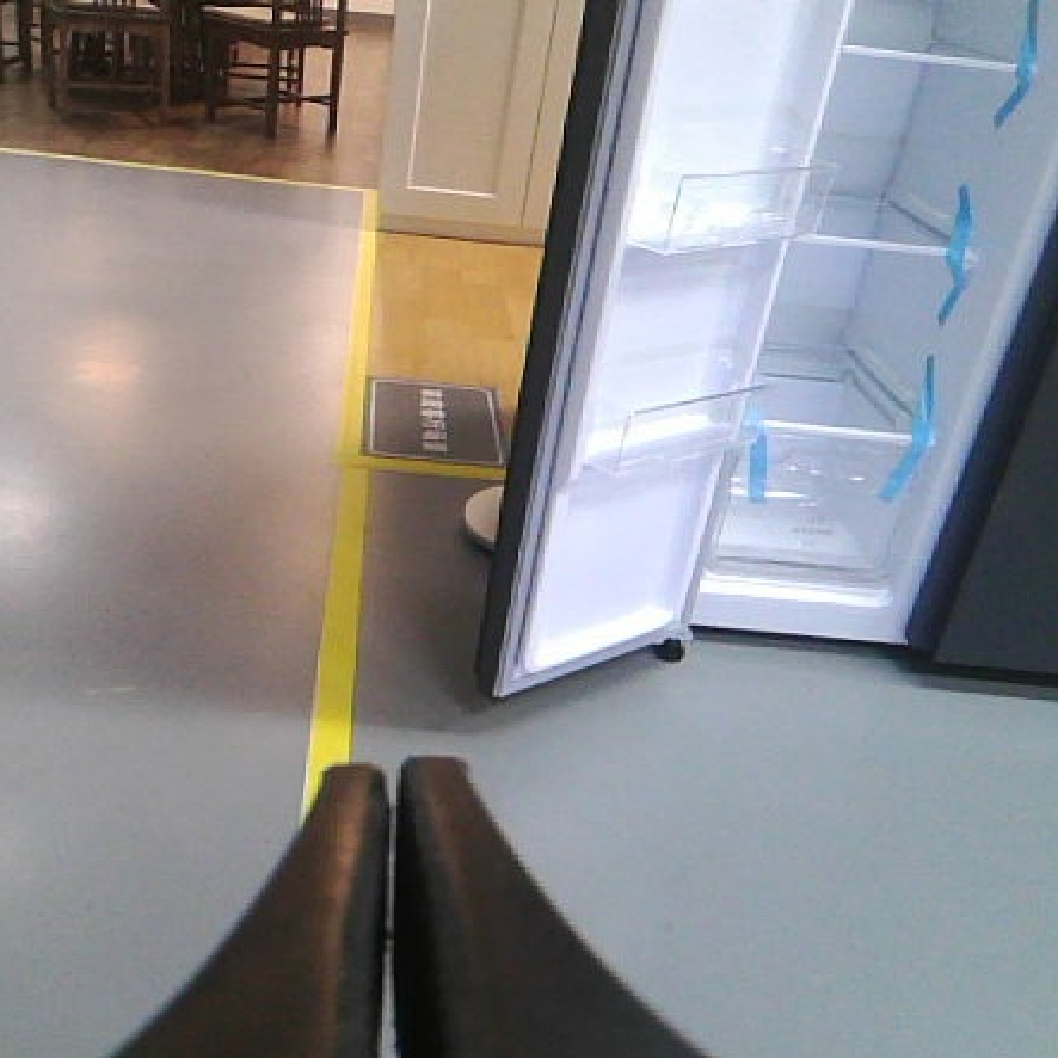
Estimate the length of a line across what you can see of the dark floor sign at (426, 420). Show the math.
Physical size ≈ 28.5 cm
Opposite edges: (366, 415), (497, 427)
Size in the image = √((497 − 366)² + (427 − 415)²) = 132 px
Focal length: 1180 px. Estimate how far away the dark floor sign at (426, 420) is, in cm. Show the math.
Depth = focal length × physical size / size in the image = 1180 × 28.5 / 132 = 254.8 cm
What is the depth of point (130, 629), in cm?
175.0
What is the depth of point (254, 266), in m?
3.495
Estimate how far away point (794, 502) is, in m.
1.805
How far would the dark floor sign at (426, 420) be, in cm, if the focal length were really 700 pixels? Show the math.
Depth = focal length × physical size / size in the image = 700 × 28.5 / 132 = 151.1 cm
